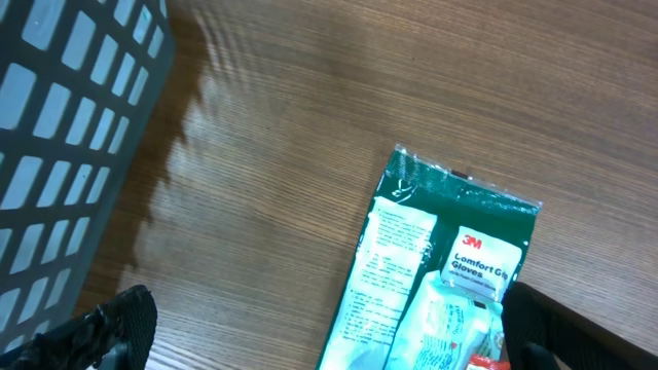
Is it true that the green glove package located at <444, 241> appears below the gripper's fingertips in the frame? No.
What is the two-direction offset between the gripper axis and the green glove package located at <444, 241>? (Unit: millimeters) It's 93mm right and 88mm down in the gripper's frame.
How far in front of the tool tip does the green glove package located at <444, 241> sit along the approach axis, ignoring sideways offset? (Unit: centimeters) Estimated 15.4cm.
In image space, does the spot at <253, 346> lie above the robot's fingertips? No.
